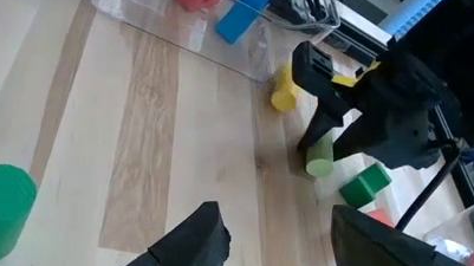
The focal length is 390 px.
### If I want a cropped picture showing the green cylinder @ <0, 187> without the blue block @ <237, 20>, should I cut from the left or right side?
Right.

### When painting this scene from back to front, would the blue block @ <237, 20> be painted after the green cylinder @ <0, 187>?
No.

